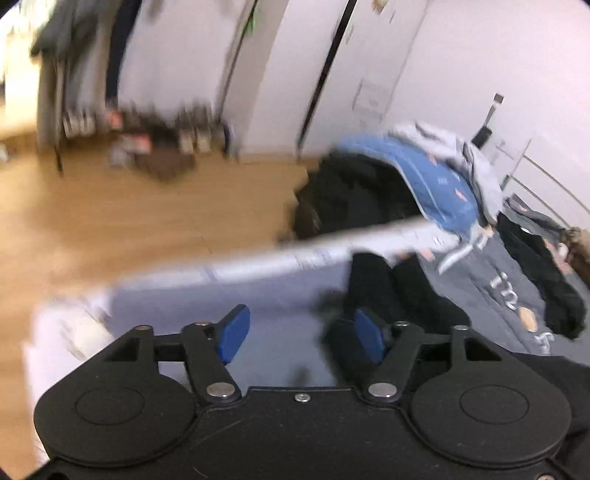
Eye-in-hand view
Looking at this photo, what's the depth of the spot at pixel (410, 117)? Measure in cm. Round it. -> 180 cm.
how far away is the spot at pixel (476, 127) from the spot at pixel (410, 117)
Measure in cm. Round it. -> 52 cm.
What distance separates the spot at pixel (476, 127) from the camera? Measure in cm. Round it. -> 145 cm.
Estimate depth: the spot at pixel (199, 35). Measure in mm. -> 1192 mm.
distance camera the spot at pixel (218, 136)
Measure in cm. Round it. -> 156 cm.
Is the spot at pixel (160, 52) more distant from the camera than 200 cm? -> No.
